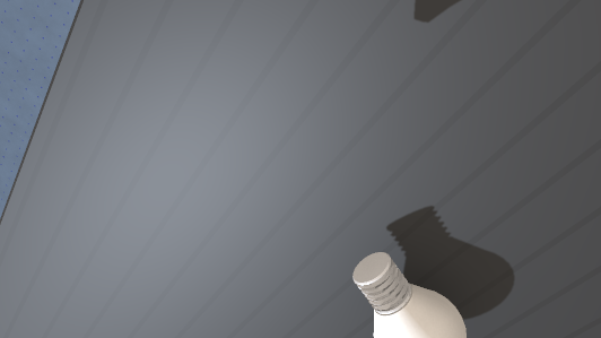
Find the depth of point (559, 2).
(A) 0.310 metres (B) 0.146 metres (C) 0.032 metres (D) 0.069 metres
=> B
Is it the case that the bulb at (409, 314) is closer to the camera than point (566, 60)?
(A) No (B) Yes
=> A
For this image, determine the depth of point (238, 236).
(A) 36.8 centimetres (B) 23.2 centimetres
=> B
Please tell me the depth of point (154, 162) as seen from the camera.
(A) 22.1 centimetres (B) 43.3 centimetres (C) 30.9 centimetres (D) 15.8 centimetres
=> A
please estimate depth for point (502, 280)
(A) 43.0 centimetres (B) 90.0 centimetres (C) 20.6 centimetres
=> C
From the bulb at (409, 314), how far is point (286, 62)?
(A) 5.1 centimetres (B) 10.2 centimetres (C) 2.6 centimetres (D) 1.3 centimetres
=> B
